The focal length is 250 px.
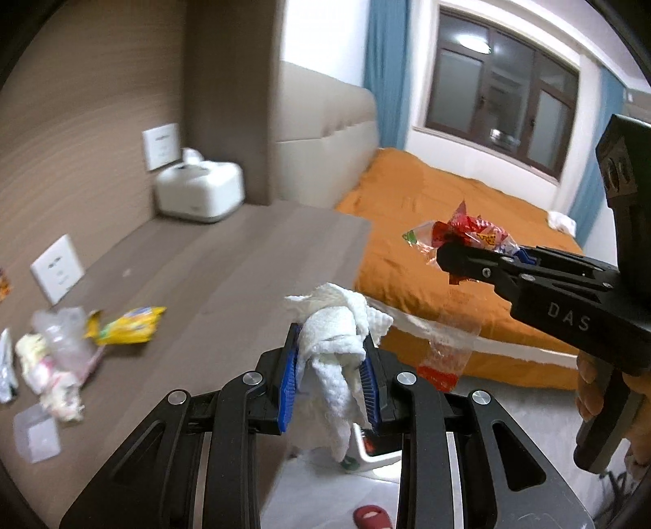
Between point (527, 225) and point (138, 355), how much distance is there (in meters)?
1.960

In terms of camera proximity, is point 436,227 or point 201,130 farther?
point 201,130

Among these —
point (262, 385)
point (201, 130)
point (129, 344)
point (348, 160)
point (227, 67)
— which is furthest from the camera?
point (348, 160)

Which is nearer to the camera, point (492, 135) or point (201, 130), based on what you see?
point (201, 130)

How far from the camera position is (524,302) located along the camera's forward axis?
0.252 ft

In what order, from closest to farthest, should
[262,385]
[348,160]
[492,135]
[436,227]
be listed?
[262,385] → [436,227] → [348,160] → [492,135]

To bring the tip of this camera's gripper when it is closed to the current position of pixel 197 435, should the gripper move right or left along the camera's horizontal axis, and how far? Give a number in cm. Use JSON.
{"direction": "left", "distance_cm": 4.0}

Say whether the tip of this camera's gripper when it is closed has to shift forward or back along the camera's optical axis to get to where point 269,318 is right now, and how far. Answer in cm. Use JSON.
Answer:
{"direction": "forward", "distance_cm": 14.5}

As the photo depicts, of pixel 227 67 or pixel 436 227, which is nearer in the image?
pixel 436 227

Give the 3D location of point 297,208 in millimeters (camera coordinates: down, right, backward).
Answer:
(-128, -57, -490)

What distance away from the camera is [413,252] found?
2.900ft

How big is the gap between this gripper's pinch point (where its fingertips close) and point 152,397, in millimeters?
195

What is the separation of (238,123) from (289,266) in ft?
0.978

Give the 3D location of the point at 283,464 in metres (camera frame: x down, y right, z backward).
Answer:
(0.160, -0.035, -0.162)

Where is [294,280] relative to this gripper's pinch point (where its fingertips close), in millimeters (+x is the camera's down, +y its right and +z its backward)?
(-23, -40, -195)

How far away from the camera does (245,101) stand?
0.362m

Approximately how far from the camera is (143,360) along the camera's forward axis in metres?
0.206

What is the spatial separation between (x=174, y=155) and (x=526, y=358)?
51.24 inches

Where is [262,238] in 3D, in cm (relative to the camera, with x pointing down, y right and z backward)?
(-5.5, -10.3, -39.7)

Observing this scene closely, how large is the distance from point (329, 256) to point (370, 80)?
7.056ft

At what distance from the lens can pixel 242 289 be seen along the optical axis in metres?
0.305

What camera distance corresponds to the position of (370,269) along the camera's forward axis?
2.647 ft

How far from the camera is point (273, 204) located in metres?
0.498

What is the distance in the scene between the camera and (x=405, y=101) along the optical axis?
5.792 ft

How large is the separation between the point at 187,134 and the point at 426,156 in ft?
7.291

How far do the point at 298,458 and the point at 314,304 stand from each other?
36.78 inches

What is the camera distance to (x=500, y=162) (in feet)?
5.944
